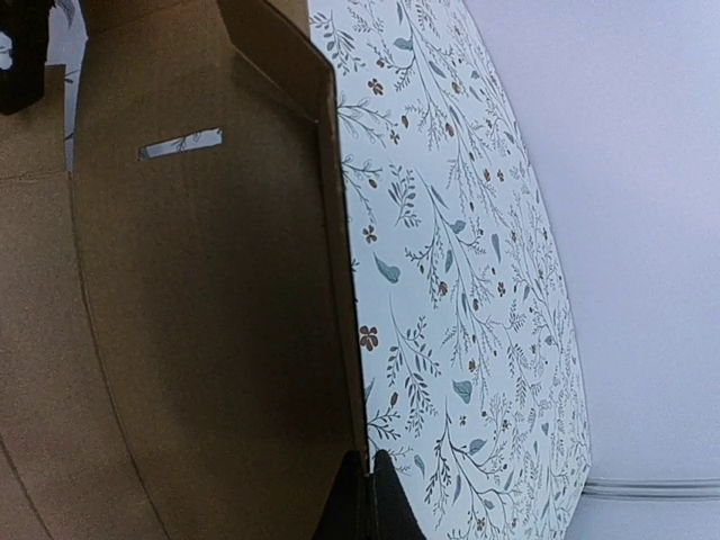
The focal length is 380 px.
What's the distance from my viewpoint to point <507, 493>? 0.350 metres
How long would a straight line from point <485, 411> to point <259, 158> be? 0.303 metres
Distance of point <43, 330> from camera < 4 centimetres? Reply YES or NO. NO
